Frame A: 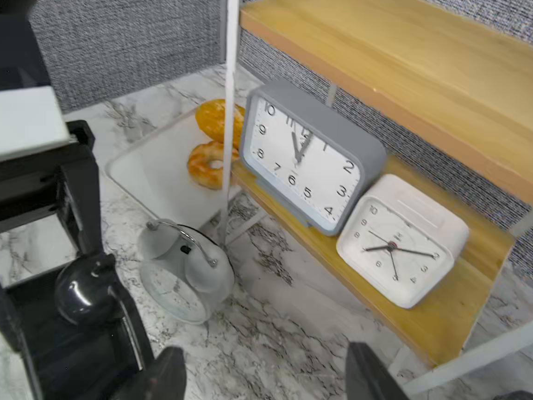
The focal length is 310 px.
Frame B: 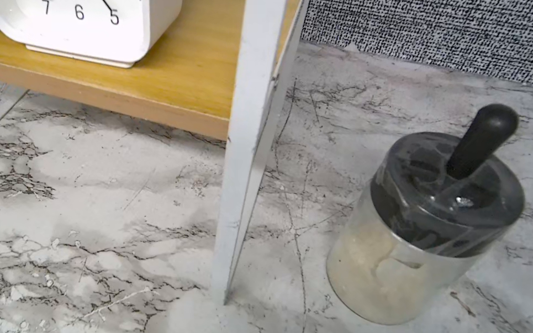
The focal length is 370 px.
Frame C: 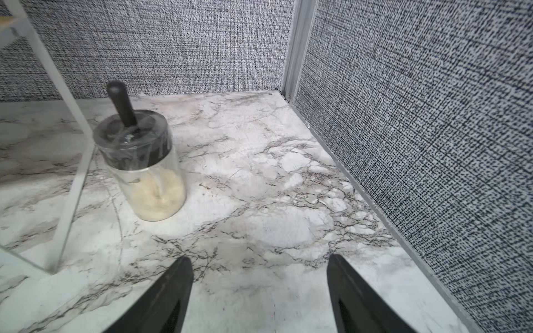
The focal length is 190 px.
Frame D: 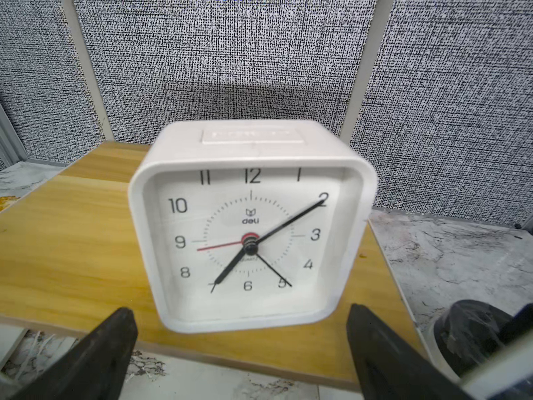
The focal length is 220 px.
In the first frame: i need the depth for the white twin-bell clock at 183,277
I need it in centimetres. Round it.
about 34 centimeters

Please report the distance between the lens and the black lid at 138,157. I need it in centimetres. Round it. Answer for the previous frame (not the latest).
about 17 centimeters

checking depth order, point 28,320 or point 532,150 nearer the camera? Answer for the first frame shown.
point 28,320

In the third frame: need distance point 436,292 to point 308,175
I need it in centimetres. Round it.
about 20 centimeters

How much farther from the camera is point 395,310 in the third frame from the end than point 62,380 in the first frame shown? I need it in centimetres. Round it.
13 centimeters

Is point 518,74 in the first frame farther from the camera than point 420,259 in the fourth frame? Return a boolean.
false

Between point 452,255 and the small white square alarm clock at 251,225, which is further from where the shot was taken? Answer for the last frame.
point 452,255

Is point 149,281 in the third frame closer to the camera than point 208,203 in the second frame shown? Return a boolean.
true

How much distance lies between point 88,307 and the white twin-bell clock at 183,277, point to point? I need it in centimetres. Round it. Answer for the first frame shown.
about 19 centimeters

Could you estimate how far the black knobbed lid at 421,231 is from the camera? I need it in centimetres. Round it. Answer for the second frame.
about 22 centimeters

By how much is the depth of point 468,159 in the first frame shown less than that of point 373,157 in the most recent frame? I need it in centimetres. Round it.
30 centimeters

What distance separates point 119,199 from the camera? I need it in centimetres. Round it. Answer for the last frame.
about 18 centimeters

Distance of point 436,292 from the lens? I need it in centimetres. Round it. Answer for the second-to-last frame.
about 21 centimeters

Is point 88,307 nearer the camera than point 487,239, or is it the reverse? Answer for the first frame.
point 88,307

